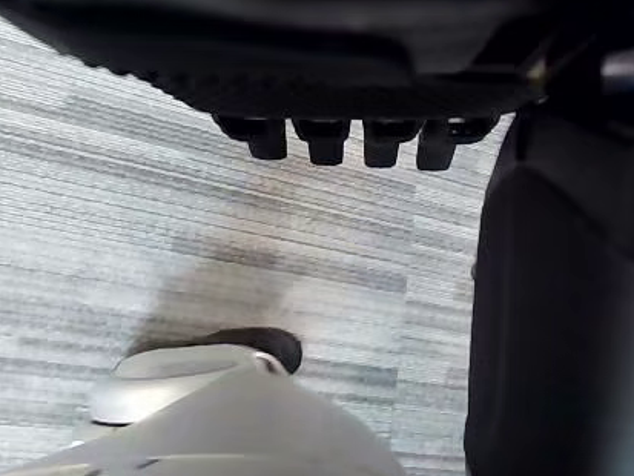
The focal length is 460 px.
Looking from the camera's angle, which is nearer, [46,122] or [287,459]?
[287,459]

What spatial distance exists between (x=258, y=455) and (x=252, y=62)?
0.239ft

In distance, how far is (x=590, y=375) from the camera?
4.0cm

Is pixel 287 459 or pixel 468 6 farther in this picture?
pixel 287 459

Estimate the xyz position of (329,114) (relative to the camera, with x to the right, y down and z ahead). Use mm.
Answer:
(2, -21, 77)

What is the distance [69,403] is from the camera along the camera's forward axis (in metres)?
0.499

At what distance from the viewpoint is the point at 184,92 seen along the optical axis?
0.074 metres

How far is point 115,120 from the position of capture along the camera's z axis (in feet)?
1.737

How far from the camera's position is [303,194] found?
22.45 inches

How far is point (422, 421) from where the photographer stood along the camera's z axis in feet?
1.903

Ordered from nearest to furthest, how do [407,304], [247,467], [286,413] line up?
[247,467]
[286,413]
[407,304]

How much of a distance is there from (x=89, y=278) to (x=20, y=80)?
0.223 m

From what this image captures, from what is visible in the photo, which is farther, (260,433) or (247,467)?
(260,433)

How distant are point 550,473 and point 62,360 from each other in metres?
0.547

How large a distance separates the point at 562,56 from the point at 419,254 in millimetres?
565

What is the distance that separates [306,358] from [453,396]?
0.205 metres

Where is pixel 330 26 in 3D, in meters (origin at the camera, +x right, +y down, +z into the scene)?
(0.001, -0.022, 0.047)

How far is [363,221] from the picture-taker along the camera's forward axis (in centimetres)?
58.5

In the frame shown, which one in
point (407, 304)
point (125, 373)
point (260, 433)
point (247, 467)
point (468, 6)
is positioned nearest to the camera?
point (468, 6)

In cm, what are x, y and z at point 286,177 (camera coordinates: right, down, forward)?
(-3.7, -7.5, 56.7)

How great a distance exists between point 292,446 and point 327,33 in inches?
3.40

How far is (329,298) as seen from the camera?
56.7cm

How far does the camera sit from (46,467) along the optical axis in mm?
101
